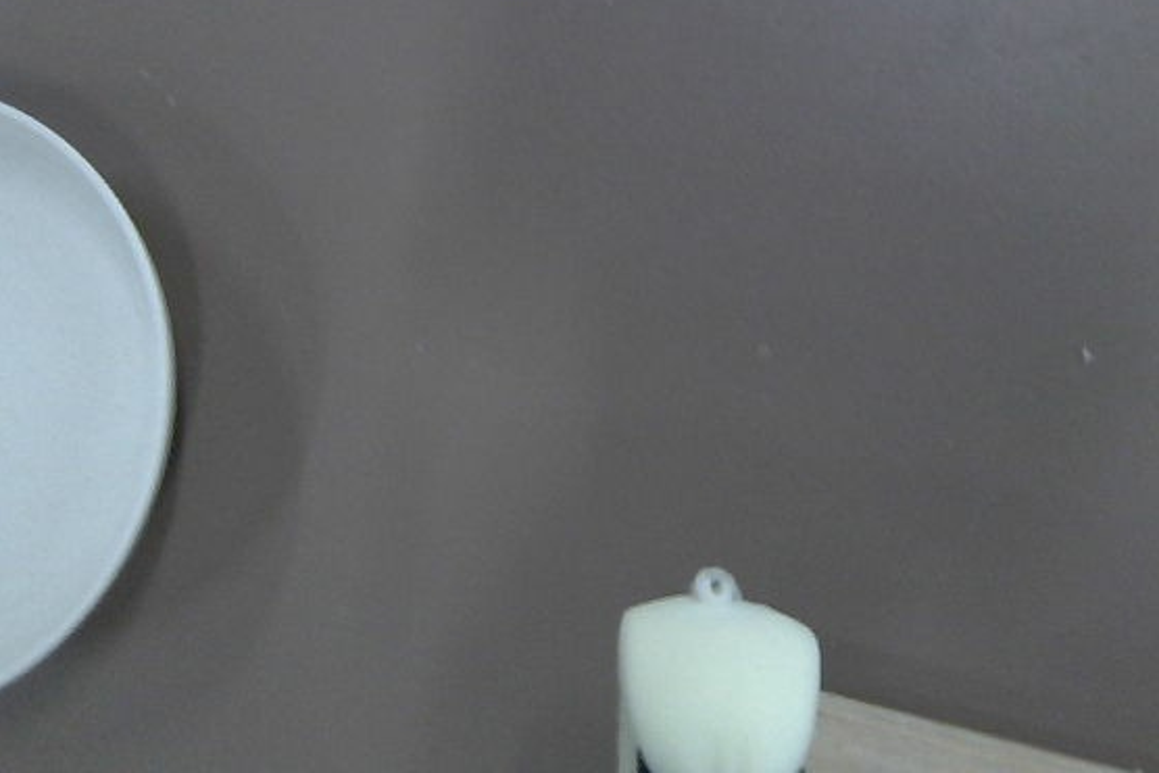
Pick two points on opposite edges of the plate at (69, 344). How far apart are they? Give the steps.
Real span ≈ 15.1 cm
Opposite edges: (69, 146), (69, 632)
Span in the image = 632 - 146 = 486 px
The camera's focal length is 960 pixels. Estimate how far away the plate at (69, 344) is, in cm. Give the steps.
Depth = focal length · real span / span in the image = 960 · 15.1 / 486 = 29.8 cm
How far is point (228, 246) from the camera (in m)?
0.324
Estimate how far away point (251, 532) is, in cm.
31.3
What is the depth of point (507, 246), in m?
0.312
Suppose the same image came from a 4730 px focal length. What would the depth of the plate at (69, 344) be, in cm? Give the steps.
Depth = focal length · real span / span in the image = 4730 · 15.1 / 486 = 147.0 cm
